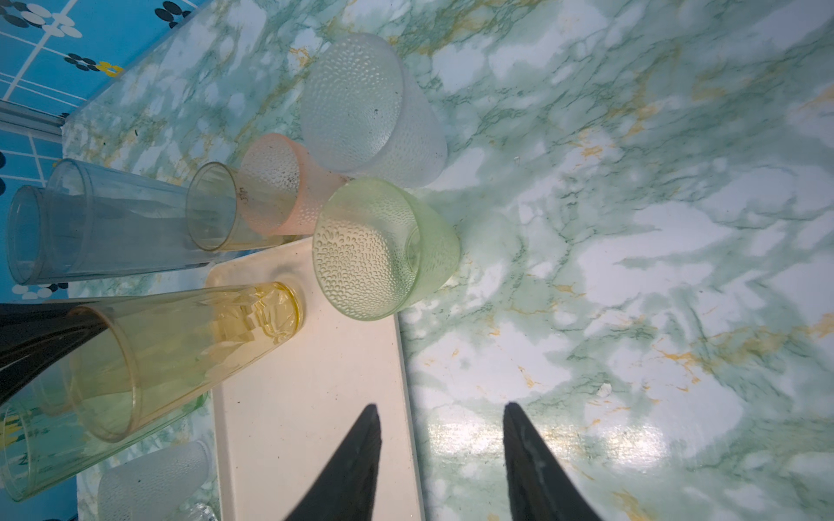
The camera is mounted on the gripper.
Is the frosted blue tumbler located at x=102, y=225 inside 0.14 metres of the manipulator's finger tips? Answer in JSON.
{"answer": false}
